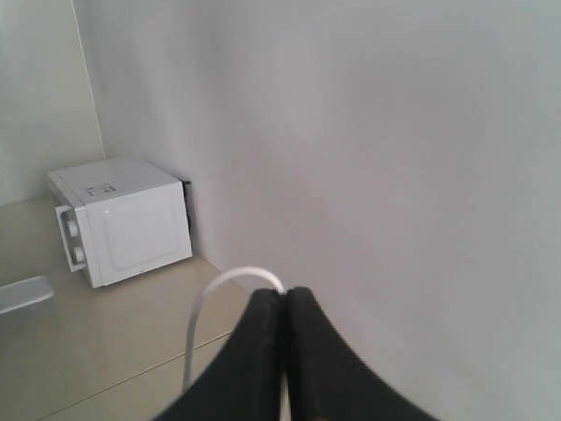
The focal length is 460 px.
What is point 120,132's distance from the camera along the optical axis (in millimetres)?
1761

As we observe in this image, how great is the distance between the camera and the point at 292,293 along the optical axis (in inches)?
4.47

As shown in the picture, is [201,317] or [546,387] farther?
[201,317]

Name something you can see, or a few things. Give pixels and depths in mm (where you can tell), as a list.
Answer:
- white box-shaped appliance [116, 222]: 1260 mm
- cable [249, 271]

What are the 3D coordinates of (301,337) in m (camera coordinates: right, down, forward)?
(0.004, 0.025, 0.092)

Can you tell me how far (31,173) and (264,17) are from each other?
62.70 inches

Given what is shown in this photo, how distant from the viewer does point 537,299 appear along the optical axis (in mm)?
514

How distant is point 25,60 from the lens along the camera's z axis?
5.983 feet

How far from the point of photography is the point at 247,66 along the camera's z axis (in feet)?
2.87

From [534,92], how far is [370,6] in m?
0.24

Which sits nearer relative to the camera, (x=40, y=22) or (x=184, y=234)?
(x=184, y=234)

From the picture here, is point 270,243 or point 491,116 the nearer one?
point 491,116

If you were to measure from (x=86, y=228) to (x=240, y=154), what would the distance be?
51.0cm

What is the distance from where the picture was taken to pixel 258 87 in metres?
0.86

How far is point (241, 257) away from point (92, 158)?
4.061 ft

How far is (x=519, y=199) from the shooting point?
0.50 metres

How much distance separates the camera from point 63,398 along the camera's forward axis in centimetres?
93.4

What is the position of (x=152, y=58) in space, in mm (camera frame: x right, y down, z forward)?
(-352, -418, 1267)
